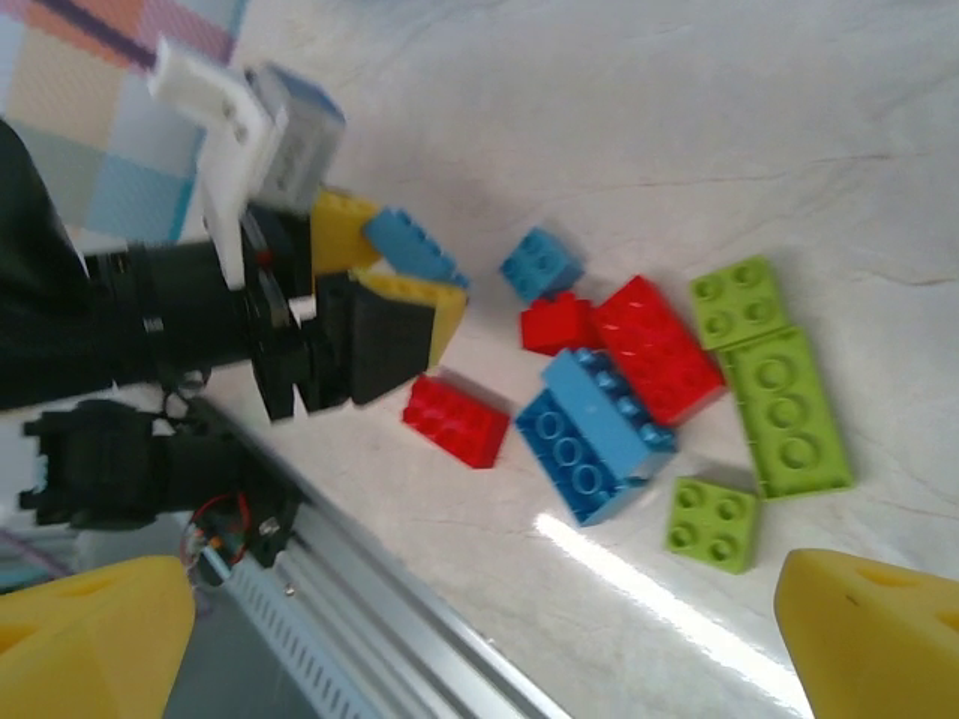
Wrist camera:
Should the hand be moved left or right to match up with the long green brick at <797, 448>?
right
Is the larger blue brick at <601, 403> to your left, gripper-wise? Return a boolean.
false
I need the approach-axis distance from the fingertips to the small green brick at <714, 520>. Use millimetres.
114mm
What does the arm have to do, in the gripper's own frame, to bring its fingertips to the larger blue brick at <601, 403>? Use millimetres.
right by 54mm, then down by 58mm, then forward by 156mm
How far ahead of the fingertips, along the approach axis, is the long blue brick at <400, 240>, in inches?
8.6in
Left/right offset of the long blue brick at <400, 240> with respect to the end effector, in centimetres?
left by 3.8cm
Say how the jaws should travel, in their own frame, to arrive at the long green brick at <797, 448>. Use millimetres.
right by 123mm, then down by 57mm, then forward by 120mm
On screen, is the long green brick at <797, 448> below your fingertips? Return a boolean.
false
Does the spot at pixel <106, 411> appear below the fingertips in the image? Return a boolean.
false
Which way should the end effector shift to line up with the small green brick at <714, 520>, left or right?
right
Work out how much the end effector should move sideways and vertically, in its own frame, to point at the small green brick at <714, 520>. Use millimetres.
right by 94mm, then down by 87mm
